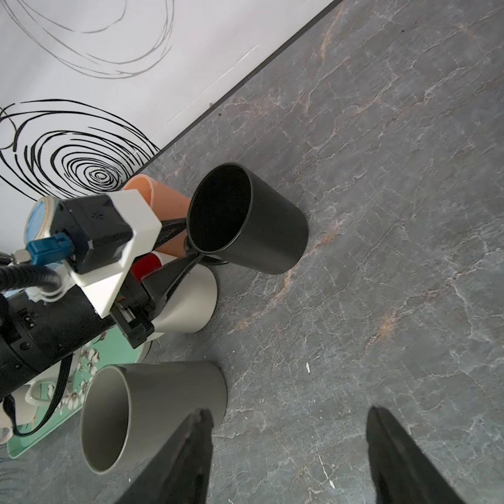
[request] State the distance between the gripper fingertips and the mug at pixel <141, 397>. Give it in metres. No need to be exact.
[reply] 0.20 metres
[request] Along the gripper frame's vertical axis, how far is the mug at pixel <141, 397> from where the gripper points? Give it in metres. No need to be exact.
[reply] 0.12 metres down
